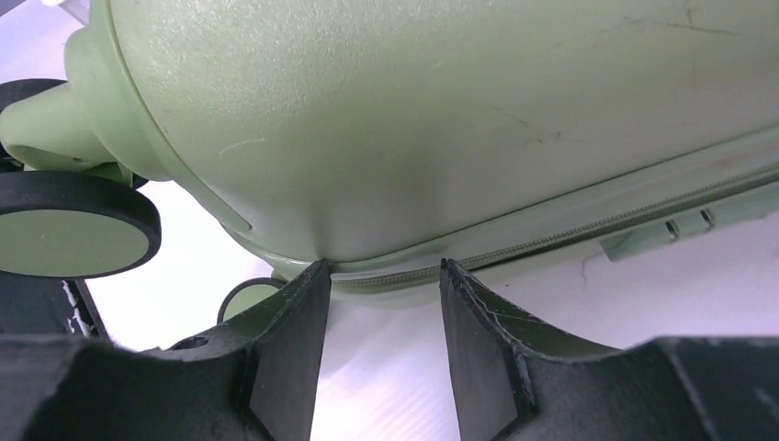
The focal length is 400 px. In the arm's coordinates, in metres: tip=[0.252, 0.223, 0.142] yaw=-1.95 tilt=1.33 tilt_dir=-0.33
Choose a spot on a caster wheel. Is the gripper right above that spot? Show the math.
Caster wheel: at (79, 222)
Where the gripper would land: (383, 266)
Offset right in the picture ≈ -0.090 m
Offset up in the picture ≈ 0.004 m
Picture right, in the arm's axes = (cos(yaw), sin(yaw)) = (cos(-1.95), sin(-1.95)) = (-0.370, -0.929)
Picture up, in the arm's axes = (-sin(yaw), cos(yaw)) = (0.929, -0.370)
Move = offset right × picture right + offset up × picture up = -0.090 × (-0.370, -0.929) + 0.004 × (0.929, -0.370) = (0.037, 0.082) m
Goal = tip + move = (0.252, 0.223) + (0.037, 0.082) = (0.289, 0.305) m
Length of the move = √(0.037² + 0.082²) = 0.090 m
Lined up (within 0.02 m)? 0.090 ≥ 0.02, so no
